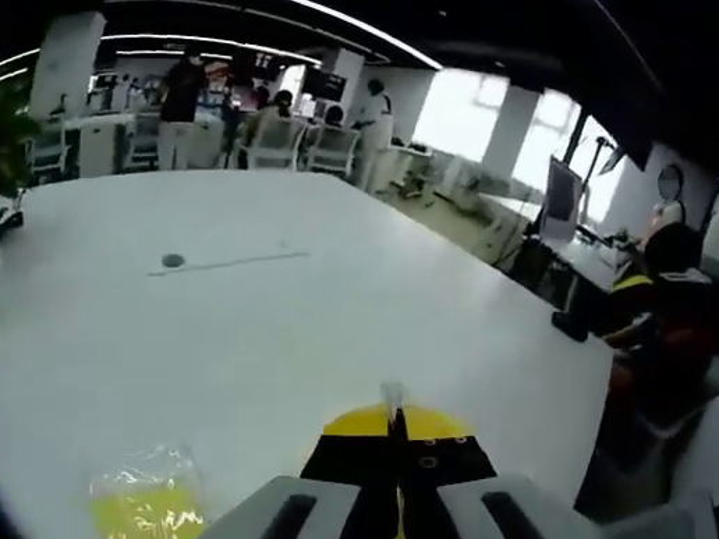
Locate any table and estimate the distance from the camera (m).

(293, 323), 0.372 m

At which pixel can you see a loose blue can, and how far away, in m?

There isn't a loose blue can in this view.

